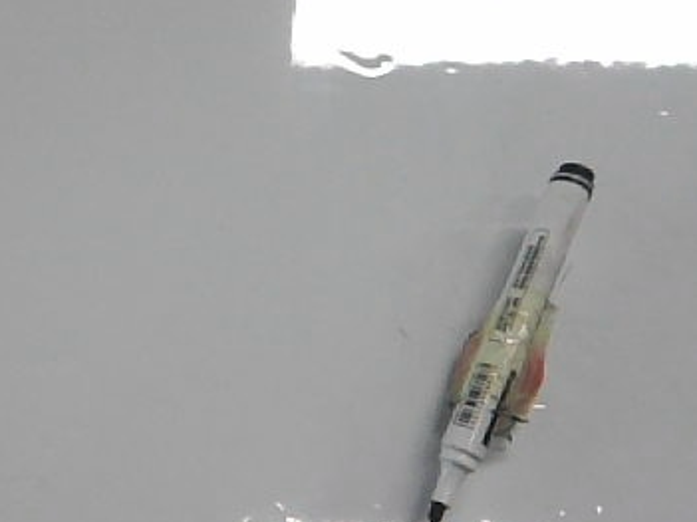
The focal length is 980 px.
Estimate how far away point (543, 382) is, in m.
0.35
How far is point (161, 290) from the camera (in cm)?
35.5
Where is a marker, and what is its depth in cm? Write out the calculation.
Location: (505, 352)
Edge pixels: (469, 334), (546, 359)
Span in the image = √((546 − 469)² + (359 − 334)²) = 81 px
Physical span ≈ 2.7 cm
Depth = focal length × physical span / span in the image = 980 × 2.7 / 81 = 32.7 cm
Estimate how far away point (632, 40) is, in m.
0.39
